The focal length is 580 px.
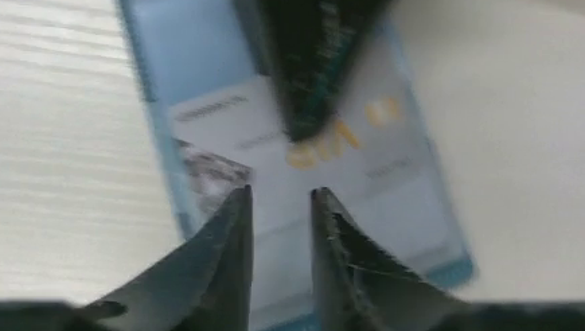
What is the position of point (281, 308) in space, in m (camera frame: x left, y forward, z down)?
(0.004, 0.208, 0.050)

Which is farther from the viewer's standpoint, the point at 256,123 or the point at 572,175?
the point at 572,175

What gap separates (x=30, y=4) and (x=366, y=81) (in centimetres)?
12.9

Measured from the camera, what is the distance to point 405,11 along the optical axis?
0.24 m

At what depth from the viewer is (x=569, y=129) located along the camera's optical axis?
0.820 feet

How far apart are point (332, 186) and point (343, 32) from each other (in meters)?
0.06

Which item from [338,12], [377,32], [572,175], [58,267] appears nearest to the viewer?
[338,12]

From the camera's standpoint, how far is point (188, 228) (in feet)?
0.69

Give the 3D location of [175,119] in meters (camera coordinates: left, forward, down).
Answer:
(0.042, 0.207, -0.017)

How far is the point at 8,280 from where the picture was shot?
201 millimetres

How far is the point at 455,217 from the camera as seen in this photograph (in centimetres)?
23.5

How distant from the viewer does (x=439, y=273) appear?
0.737ft

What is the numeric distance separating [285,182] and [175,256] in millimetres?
116

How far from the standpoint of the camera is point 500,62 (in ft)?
0.81

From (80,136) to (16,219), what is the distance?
36 millimetres

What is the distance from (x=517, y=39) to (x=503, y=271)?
0.10 metres

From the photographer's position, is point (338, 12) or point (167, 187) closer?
point (338, 12)

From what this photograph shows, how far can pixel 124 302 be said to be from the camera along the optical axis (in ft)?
0.25

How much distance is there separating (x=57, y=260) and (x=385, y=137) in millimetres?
127

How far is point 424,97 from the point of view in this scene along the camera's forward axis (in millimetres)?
238

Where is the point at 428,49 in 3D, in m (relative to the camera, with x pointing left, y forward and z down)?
(-0.057, 0.241, -0.049)

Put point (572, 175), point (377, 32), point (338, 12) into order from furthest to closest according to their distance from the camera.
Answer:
point (572, 175) → point (377, 32) → point (338, 12)

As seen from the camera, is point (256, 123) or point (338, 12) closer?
point (338, 12)
